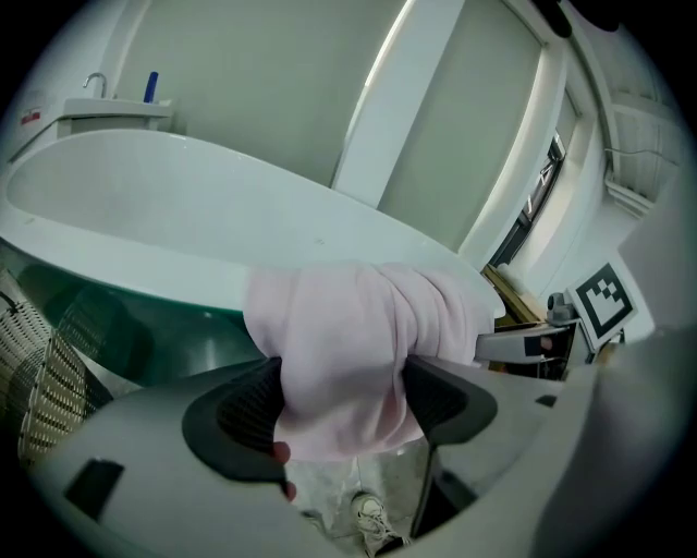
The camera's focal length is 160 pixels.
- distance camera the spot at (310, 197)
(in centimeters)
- About 58.9cm
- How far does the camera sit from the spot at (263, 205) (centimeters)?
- About 55.2cm
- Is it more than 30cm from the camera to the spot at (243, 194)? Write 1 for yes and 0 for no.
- 1
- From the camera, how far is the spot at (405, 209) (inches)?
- About 34.5in
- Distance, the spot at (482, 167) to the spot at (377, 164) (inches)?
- About 30.1in
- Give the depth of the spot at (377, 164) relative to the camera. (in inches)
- About 23.3in
